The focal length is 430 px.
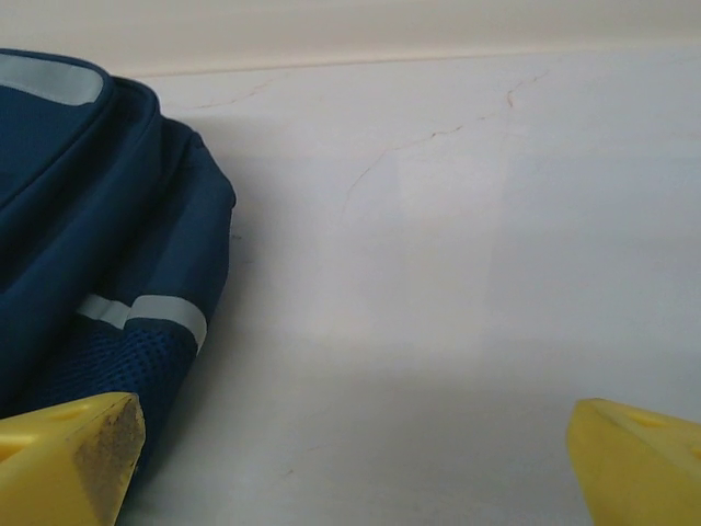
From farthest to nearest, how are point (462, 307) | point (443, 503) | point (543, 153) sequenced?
point (543, 153) → point (462, 307) → point (443, 503)

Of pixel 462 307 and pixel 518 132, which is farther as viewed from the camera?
pixel 518 132

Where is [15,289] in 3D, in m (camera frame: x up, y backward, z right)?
(-0.010, -0.152, -0.118)

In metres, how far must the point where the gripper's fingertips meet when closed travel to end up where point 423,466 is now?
0.082

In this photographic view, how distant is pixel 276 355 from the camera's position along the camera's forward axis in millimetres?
201

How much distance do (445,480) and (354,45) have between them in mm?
394

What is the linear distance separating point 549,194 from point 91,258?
0.236 m

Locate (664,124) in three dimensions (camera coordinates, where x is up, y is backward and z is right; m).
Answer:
(0.090, -0.277, 0.206)

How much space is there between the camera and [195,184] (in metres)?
0.219

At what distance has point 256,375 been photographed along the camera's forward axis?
195 millimetres

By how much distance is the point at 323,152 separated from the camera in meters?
0.309

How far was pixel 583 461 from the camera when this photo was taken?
89 mm

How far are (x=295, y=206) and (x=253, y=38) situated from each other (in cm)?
26.0

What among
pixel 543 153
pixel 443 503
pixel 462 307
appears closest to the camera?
pixel 443 503

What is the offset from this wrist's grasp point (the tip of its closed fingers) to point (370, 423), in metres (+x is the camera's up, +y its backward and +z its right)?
(-0.031, -0.079, 0.008)

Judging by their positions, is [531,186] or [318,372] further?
[531,186]

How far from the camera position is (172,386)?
0.161 metres

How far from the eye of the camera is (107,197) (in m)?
0.183

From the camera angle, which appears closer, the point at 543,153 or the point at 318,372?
the point at 318,372

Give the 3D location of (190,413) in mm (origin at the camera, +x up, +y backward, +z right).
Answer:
(-66, -187, -69)

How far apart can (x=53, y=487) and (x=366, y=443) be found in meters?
0.119

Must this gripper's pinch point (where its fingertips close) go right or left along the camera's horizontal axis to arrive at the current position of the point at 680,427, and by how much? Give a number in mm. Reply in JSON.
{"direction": "right", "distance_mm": 57}

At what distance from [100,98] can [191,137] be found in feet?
0.160

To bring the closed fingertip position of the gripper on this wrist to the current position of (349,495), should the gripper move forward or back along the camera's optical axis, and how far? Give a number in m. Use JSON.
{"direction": "forward", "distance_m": 0.062}

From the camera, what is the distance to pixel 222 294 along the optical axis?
231 mm

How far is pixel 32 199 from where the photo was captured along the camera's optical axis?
0.168m
